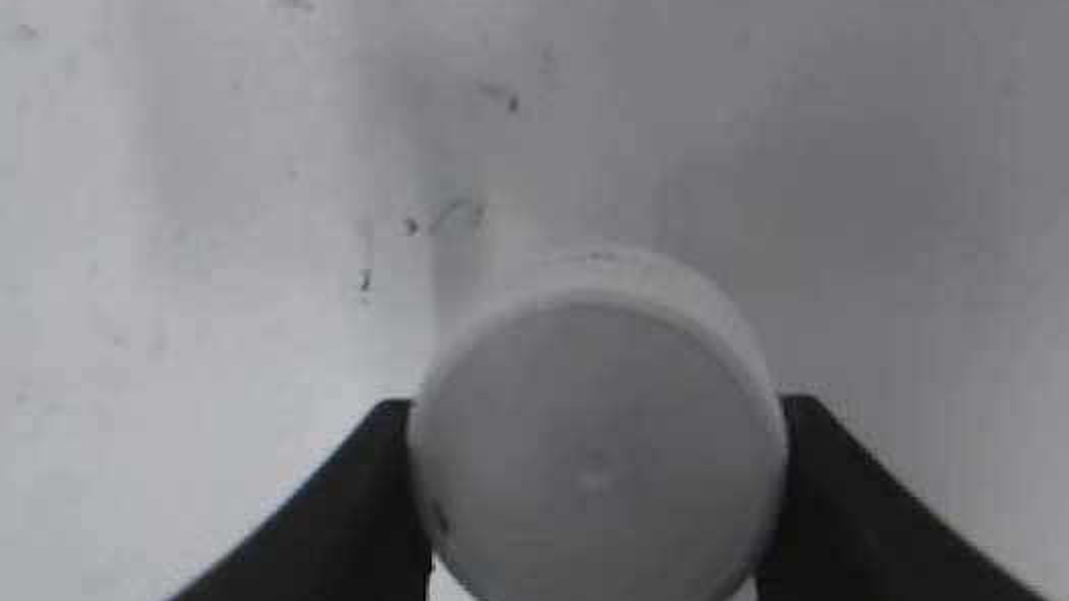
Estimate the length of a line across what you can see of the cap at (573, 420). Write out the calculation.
Actual size ≈ 4.0 cm
Opposite edges: (476, 311), (730, 595)
Size in the image = √((730 − 476)² + (595 − 311)²) = 381 px
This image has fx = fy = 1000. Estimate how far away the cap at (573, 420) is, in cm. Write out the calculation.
Distance from the camera = focal length × actual size ÷ size in the image = 1000 × 4.0 ÷ 381 = 10.5 cm
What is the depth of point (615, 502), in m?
0.104
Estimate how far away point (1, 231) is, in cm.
13.5
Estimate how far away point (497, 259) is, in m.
0.133
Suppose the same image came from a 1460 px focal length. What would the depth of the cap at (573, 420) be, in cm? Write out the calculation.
Distance from the camera = focal length × actual size ÷ size in the image = 1460 × 4.0 ÷ 381 = 15.3 cm
